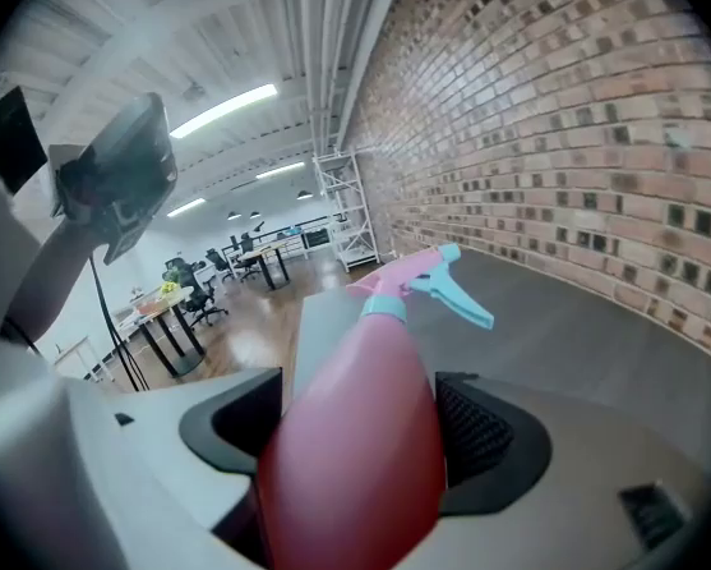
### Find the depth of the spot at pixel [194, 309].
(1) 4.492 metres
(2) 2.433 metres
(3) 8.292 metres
(2) 2.433 metres

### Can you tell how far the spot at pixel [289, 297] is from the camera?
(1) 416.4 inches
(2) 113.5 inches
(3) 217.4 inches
(2) 113.5 inches

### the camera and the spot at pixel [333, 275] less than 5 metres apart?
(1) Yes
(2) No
(1) Yes

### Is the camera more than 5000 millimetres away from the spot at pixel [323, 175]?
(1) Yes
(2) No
(2) No

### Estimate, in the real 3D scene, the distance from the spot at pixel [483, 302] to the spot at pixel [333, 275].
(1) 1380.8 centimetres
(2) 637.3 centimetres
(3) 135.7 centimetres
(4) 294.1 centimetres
(4) 294.1 centimetres

